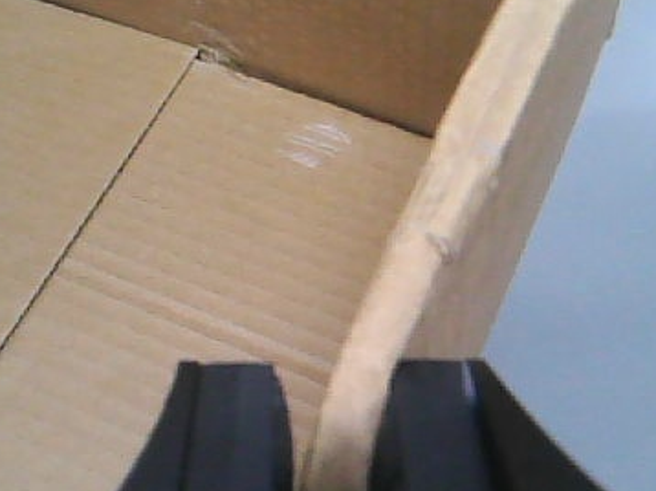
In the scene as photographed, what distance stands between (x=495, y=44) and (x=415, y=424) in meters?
0.05

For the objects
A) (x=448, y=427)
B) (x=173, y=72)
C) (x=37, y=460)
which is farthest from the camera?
(x=173, y=72)

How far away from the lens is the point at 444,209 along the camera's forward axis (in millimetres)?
101

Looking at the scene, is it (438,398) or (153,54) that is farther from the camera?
(153,54)

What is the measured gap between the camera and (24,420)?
11.85 inches

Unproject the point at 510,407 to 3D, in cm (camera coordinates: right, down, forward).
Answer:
(1.9, 1.7, 9.6)

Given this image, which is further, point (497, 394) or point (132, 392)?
point (132, 392)

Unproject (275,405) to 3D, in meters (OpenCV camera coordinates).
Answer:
(-0.006, 0.017, 0.097)

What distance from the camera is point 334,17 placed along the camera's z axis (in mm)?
313

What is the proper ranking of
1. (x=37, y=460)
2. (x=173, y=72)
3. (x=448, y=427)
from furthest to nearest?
(x=173, y=72) → (x=37, y=460) → (x=448, y=427)

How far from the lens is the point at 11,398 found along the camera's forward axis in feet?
1.00

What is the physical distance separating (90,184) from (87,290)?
1.79 inches

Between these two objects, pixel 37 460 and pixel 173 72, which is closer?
pixel 37 460

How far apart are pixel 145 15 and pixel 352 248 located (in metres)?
0.13

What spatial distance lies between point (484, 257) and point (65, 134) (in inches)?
10.27

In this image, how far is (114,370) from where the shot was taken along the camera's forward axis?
0.31 m

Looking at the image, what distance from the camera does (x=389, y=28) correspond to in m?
0.30

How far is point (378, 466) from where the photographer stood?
9.5 centimetres

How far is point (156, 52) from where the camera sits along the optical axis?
1.223 ft

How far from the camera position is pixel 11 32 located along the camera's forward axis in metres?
0.38

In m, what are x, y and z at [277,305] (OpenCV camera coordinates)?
(-0.017, 0.021, 0.315)

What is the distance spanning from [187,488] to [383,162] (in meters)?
0.27

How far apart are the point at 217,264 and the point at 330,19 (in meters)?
0.10
